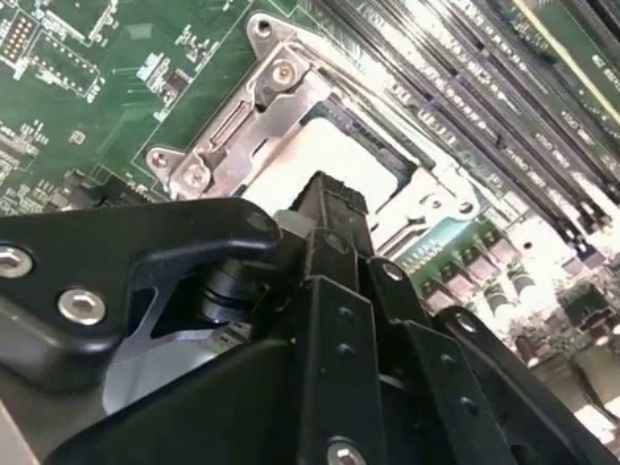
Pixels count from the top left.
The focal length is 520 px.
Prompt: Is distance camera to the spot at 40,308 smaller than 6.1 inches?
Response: yes

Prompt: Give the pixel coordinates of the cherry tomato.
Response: I can't find the cherry tomato in this picture.

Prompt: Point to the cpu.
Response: 277,181

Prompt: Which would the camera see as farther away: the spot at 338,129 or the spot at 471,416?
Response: The spot at 338,129, by depth.

